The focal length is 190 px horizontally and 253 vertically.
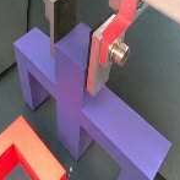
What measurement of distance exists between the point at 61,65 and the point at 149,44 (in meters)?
0.11

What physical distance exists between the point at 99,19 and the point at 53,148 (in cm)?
12.7

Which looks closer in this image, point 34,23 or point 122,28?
point 122,28

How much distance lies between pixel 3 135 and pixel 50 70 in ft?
0.22

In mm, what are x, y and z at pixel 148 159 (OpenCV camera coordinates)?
(41, 37, 138)

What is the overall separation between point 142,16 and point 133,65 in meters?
0.04

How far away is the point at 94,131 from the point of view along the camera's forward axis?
154mm

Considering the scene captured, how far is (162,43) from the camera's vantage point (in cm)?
20.8

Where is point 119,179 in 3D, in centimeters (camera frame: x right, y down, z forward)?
(2.4, 5.6, 16.0)

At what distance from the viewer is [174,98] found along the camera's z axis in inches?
7.81

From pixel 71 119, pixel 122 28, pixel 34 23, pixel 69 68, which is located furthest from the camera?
pixel 34 23

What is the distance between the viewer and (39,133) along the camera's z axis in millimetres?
219

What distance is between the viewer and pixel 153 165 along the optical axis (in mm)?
136

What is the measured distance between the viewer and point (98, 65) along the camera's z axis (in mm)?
122

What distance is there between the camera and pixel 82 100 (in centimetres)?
14.7

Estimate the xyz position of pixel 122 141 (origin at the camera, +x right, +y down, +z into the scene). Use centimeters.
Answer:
(2.4, 2.9, 14.4)

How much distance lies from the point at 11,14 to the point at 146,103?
0.664 ft

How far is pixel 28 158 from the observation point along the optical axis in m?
0.17

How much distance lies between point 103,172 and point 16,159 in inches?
3.63

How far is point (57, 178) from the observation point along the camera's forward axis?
163 millimetres

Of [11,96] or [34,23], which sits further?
[34,23]

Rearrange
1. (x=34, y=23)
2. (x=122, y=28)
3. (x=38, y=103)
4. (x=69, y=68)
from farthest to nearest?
(x=34, y=23) > (x=38, y=103) > (x=69, y=68) > (x=122, y=28)

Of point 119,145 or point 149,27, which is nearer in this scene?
point 119,145
